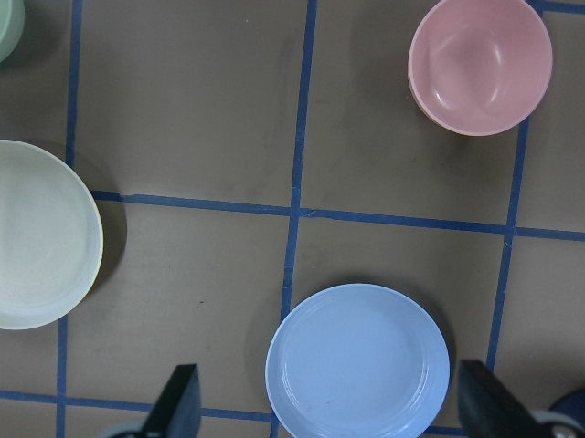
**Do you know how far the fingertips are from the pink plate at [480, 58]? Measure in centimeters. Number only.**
40.4

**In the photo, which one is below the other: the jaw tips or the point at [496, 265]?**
the jaw tips

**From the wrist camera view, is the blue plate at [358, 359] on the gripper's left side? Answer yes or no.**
no

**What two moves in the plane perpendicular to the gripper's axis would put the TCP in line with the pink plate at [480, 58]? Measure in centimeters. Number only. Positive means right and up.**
18.1, 19.2

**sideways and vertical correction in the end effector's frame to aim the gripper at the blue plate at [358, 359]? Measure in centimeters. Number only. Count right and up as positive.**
6.0, -13.7

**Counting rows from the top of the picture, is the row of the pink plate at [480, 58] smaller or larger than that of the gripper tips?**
smaller

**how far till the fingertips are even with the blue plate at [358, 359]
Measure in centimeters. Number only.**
30.7

